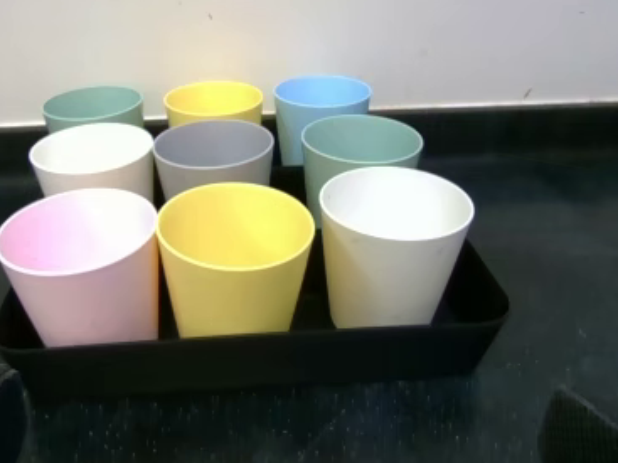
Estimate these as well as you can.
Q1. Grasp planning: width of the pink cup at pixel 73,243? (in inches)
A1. 2.7 inches

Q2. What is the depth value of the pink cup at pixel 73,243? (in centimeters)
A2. 30.1 centimeters

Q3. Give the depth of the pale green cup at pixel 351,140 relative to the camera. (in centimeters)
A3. 40.1 centimeters

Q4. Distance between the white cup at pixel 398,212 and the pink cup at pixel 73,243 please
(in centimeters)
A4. 19.0 centimeters

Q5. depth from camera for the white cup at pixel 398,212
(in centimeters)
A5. 33.0 centimeters

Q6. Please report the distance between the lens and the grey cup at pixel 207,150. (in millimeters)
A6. 391 millimeters

